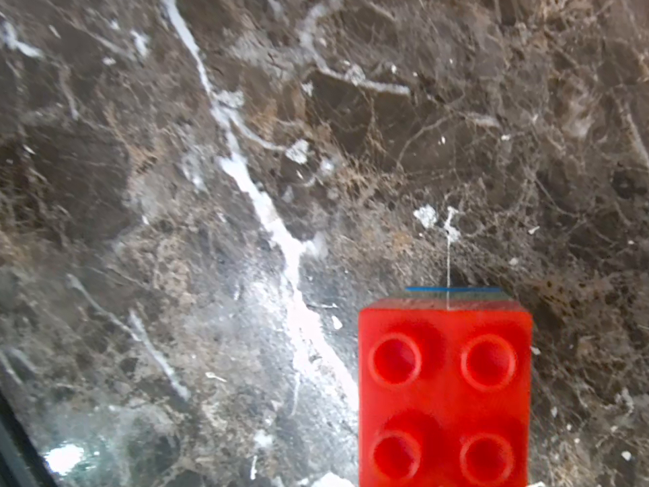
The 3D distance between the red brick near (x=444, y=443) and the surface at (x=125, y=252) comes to 0.20 meters.
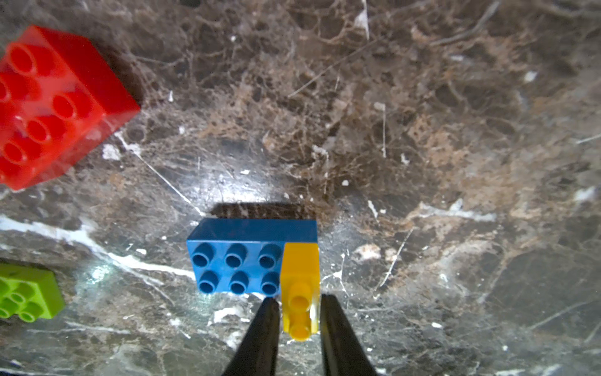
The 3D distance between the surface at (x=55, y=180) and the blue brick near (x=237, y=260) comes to 0.11 meters.
